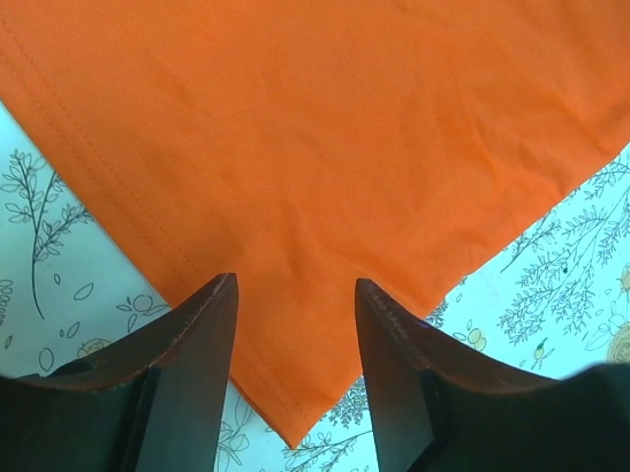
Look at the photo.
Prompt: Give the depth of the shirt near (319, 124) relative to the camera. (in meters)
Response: 0.205 m

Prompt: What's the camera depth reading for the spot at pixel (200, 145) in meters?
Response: 0.185 m

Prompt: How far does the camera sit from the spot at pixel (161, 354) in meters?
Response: 0.082 m

